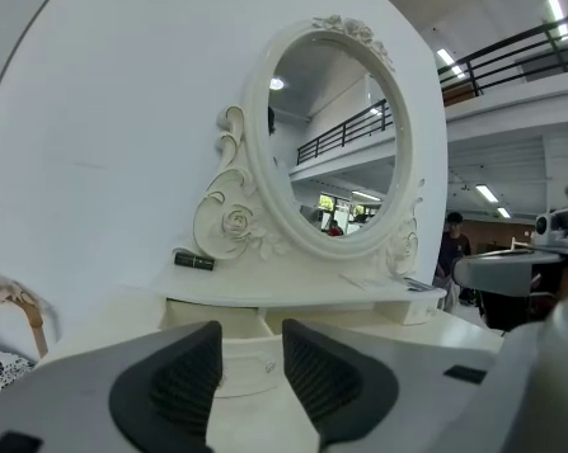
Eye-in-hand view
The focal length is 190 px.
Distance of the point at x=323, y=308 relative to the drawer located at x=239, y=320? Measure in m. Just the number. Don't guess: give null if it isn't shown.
0.243
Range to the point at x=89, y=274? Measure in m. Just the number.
0.269
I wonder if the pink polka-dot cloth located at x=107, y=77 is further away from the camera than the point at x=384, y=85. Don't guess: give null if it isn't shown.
null
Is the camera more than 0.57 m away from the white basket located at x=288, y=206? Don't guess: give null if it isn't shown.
null
